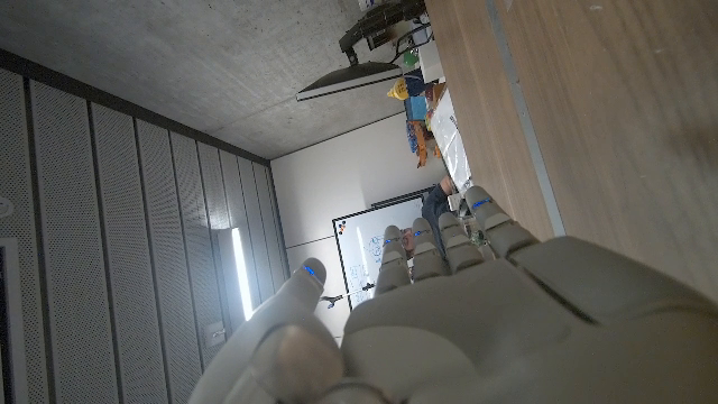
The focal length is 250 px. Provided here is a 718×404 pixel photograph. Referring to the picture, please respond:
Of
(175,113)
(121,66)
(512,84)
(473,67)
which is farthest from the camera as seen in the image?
(175,113)

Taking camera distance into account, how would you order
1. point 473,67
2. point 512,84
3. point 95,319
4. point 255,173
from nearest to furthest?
1. point 512,84
2. point 473,67
3. point 95,319
4. point 255,173

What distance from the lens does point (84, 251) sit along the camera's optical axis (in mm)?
1096

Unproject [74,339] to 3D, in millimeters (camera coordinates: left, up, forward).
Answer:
(1154, -464, 1006)

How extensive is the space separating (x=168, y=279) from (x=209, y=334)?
1.312 feet

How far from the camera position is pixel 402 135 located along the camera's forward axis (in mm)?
2366

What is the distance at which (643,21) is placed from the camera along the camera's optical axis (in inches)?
4.18

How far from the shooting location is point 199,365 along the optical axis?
1.454m

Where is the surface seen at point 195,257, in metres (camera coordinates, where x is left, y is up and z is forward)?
(1.058, -0.255, 1.599)

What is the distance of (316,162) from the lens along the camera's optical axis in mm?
2548

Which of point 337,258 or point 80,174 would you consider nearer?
point 80,174

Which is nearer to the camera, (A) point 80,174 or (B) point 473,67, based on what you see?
(B) point 473,67

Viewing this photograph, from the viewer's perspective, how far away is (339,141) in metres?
2.499

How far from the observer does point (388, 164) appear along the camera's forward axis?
93.60 inches

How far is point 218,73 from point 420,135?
1465 mm

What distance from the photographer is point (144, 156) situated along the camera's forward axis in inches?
56.68

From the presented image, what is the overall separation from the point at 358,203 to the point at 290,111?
0.961 metres

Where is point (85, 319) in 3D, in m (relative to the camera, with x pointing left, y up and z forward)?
(1.157, -0.406, 1.049)

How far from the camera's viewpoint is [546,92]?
7.24 inches

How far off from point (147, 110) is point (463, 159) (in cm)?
186.1

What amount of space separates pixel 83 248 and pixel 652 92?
1679 mm

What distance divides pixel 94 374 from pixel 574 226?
5.388 ft

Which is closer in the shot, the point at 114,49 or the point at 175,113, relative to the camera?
the point at 114,49
